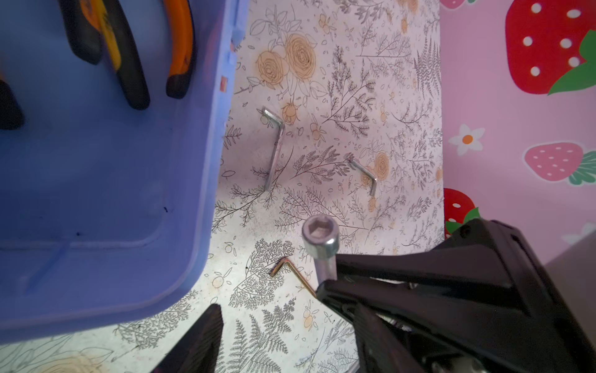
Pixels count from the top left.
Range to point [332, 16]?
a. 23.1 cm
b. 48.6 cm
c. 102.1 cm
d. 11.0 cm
a. 23.1 cm
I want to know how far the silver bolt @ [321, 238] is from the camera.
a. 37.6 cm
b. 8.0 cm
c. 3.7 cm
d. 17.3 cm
b. 8.0 cm
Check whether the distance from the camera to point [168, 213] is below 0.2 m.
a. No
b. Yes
b. Yes
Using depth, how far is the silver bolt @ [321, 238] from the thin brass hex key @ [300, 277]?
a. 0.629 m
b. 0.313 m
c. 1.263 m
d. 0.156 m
d. 0.156 m
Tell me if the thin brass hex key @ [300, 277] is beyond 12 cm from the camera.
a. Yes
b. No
a. Yes
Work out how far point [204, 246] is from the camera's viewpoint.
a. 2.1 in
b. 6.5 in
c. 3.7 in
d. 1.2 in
c. 3.7 in
